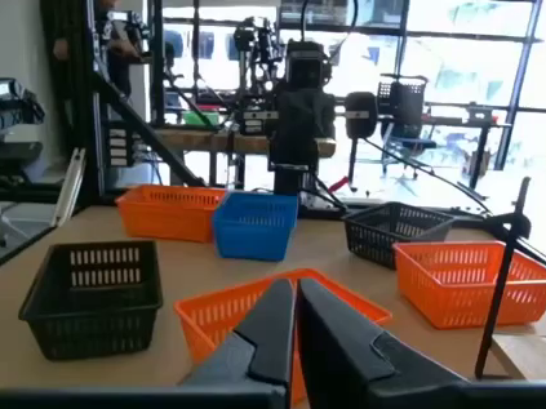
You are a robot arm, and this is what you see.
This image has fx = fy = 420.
the orange basket @ [164, 212] is the destination; in depth from the camera, the black basket @ [83, 330] goes farther
The way the orange basket @ [164, 212] must go, vertically in the frame, to land at the black basket @ [83, 330] is down.
Answer: to be horizontally centred in the photo, the orange basket @ [164, 212] moves right.
